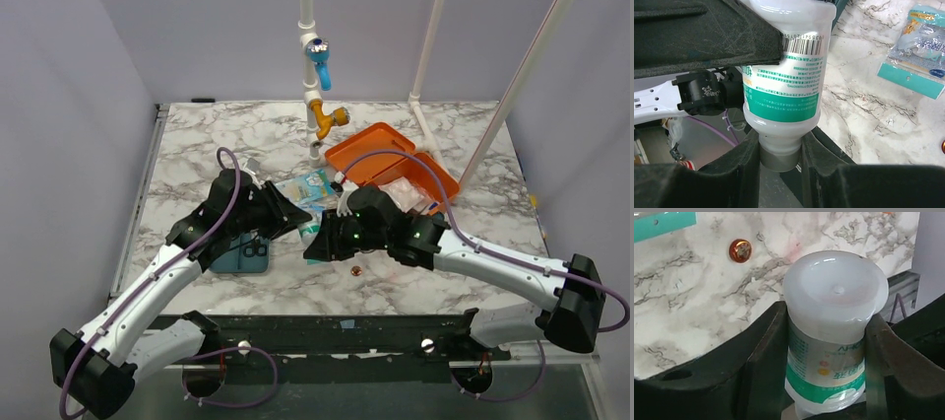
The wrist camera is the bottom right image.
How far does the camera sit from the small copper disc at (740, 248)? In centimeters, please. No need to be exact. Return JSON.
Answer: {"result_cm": 36}
